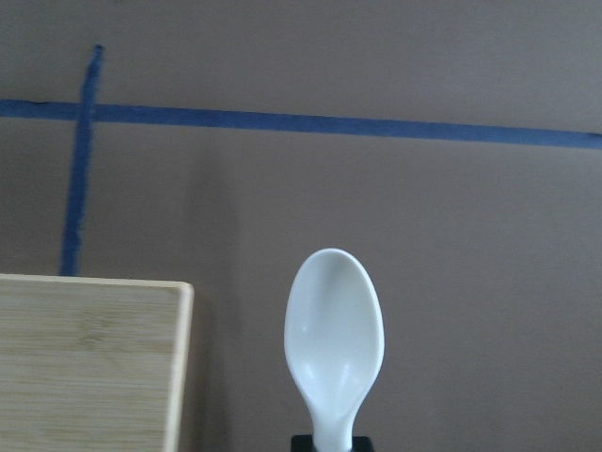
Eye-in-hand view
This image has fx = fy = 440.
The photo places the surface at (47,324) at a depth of 21.5cm.
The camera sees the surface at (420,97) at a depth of 25.9cm.
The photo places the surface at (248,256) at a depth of 24.2cm.
